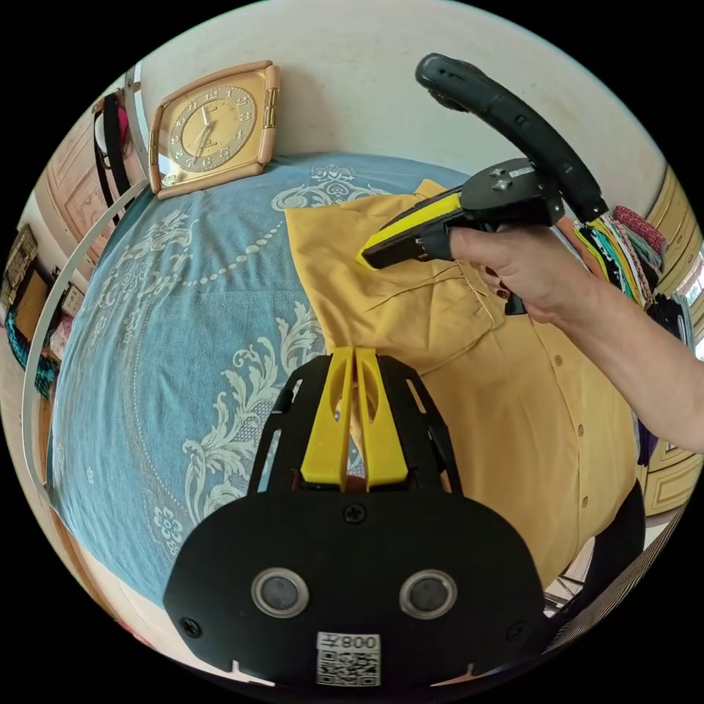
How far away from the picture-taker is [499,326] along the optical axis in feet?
0.654

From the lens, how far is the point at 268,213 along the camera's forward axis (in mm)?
251

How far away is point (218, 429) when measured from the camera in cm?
14.1

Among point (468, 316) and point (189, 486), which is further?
point (468, 316)

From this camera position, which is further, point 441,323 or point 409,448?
point 441,323

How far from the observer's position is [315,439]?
0.071m

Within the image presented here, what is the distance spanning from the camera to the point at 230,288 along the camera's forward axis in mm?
194

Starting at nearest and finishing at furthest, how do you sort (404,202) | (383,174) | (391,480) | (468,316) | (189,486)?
(391,480) → (189,486) → (468,316) → (404,202) → (383,174)

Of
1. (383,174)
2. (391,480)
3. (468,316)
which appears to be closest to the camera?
(391,480)

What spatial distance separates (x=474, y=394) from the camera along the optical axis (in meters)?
0.164

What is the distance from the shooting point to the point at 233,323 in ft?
0.587

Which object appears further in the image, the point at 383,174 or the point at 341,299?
the point at 383,174

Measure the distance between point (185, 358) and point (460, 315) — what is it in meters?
0.280

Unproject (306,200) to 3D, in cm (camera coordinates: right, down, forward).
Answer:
(-7.6, -25.4, 27.0)

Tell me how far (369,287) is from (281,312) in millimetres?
89

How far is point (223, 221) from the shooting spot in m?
0.241

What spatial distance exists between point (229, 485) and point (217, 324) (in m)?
0.148

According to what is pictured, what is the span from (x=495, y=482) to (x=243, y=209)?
48.1 cm

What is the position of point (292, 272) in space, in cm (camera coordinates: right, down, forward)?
(-6.6, -9.3, 20.6)

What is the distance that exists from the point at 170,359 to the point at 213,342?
5.5cm

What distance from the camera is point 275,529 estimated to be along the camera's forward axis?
4.1 cm

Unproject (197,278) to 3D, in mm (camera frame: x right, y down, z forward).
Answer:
(-190, -97, 197)

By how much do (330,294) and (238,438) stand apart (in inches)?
5.81
